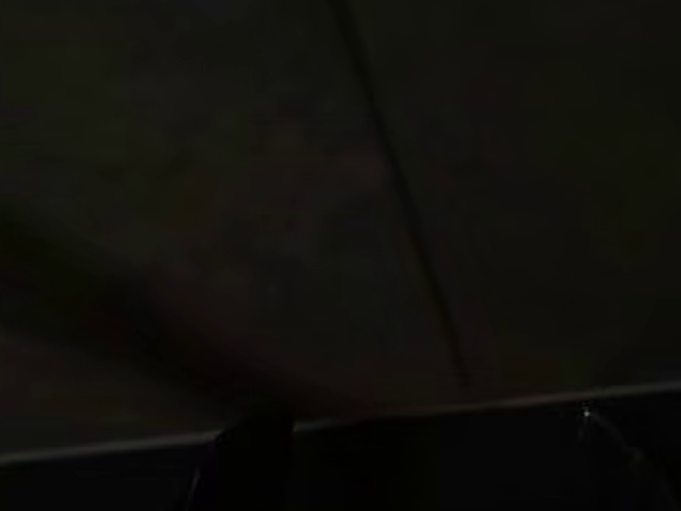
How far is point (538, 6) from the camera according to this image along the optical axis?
248 mm

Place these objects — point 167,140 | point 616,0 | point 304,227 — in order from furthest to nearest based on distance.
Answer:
point 304,227
point 167,140
point 616,0

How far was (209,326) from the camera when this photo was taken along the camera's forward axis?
1.542 feet

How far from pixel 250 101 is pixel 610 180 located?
15.9 centimetres

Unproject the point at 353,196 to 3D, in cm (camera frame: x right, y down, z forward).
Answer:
(0.6, -2.6, 34.4)

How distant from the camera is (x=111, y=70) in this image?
0.27m

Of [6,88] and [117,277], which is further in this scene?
[117,277]

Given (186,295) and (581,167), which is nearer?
(581,167)

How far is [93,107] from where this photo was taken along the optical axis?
0.28 metres

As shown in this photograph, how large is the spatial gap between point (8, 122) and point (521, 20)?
0.18 m

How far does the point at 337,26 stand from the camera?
25.5 centimetres

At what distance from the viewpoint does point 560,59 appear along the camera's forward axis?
26.8cm

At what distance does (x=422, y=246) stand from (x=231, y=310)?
127mm

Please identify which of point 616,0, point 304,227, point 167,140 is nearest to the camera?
point 616,0

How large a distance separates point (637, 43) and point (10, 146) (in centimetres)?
23.1

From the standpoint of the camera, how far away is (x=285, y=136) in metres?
0.30

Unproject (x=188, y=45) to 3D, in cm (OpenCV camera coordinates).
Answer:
(-4.9, -6.8, 26.0)

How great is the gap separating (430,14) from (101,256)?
212 millimetres

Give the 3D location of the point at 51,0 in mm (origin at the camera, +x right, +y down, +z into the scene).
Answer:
(-86, -76, 241)

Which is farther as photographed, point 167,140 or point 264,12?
point 167,140

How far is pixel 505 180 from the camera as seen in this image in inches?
13.17

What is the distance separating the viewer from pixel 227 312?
1.484ft

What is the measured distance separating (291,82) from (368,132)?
0.04 meters
